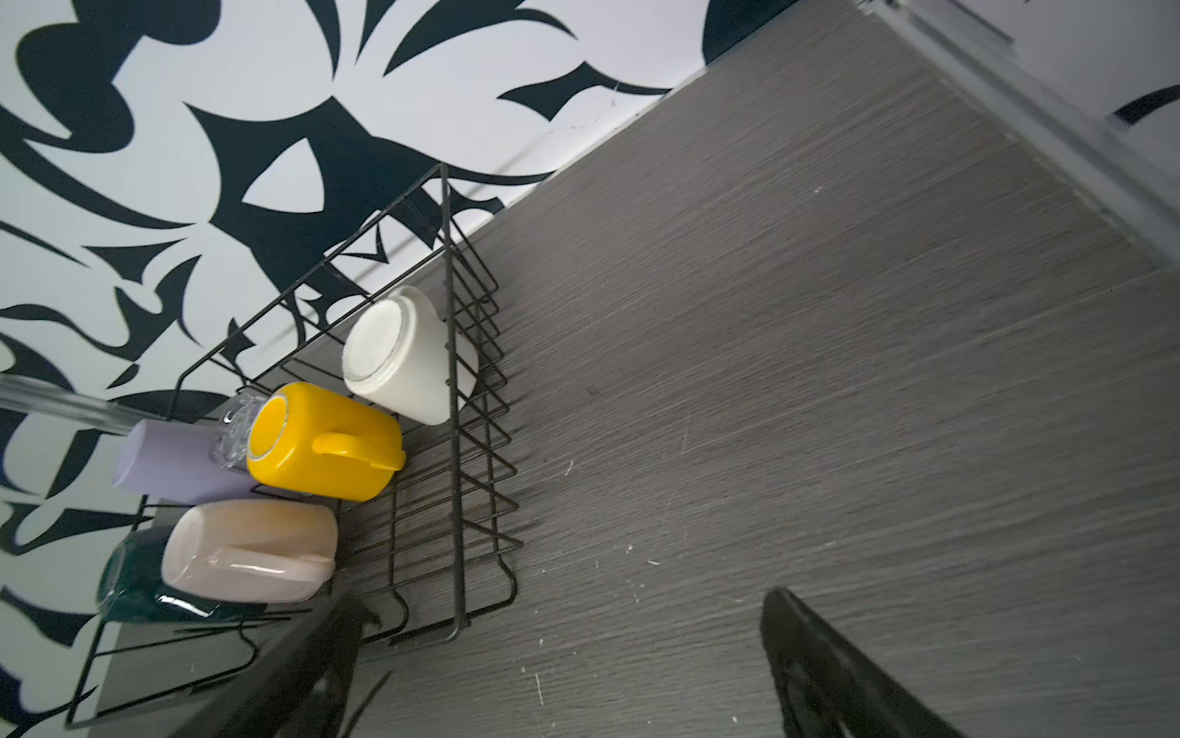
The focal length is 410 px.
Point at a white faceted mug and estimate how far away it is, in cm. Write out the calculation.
Position in the image: (395, 360)
Endpoints: (342, 357), (448, 354)
Apparent span = √((448 - 342)² + (357 - 354)²) = 106 px
Actual span ≈ 8.7 cm
Depth = focal length × actual span / apparent span = 410 × 8.7 / 106 = 33.7 cm
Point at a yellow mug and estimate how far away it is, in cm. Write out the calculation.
Position in the image: (326, 444)
Endpoints: (252, 427), (405, 456)
Apparent span = √((405 - 252)² + (456 - 427)²) = 156 px
Actual span ≈ 12.2 cm
Depth = focal length × actual span / apparent span = 410 × 12.2 / 156 = 32.1 cm
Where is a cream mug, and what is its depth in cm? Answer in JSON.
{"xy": [247, 549], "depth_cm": 32.5}
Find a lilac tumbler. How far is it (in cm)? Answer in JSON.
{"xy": [166, 465], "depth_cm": 38.6}
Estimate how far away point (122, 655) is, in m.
0.581
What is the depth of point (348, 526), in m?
0.426
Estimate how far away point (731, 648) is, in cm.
22.7
